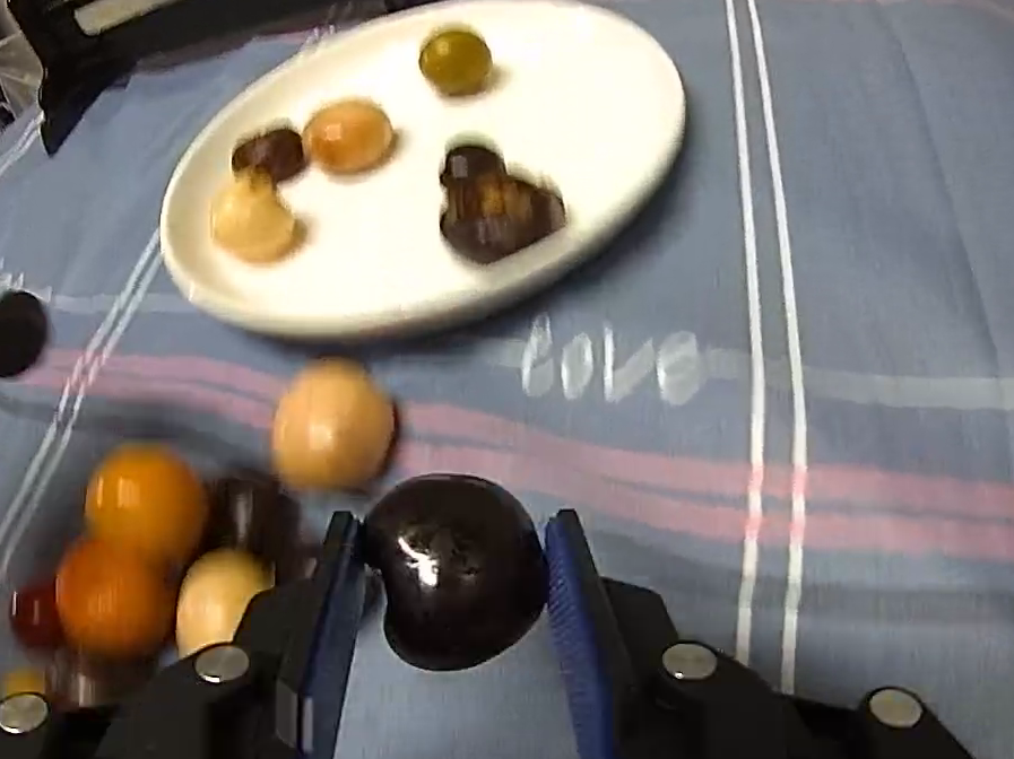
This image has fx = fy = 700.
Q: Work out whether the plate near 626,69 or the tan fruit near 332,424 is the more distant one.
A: plate
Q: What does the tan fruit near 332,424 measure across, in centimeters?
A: 4.4
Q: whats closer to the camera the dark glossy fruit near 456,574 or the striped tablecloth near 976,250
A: dark glossy fruit
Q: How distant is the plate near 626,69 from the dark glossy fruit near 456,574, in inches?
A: 10.9
